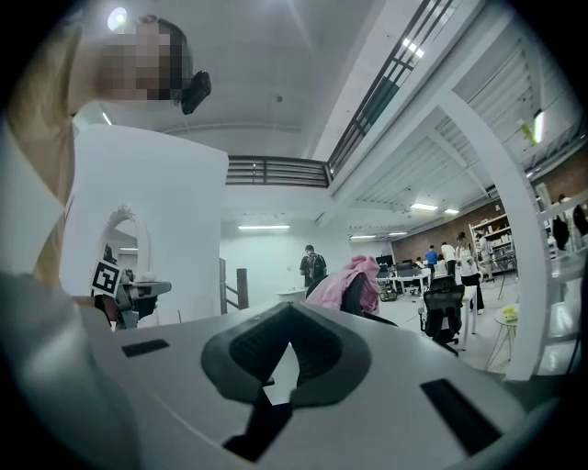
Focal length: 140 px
Input: Which is farther away in this picture, the point at x=264, y=235 or the point at x=357, y=134?
Output: The point at x=264, y=235.
Input: Please report the distance between the lens and the point at x=349, y=138.
Output: 2.33 m.
Input: 3 m — is the point at x=285, y=258 closer than that to the camera?
Output: No.
Input: Which has the larger depth value, the point at x=302, y=228 or the point at x=389, y=125?
Output: The point at x=302, y=228.
Input: How far back from the lens is the point at x=314, y=121?
Output: 3.54 m.
Input: How far is it from the point at x=357, y=134 over to the point at x=264, y=235?
Output: 3.11 m.
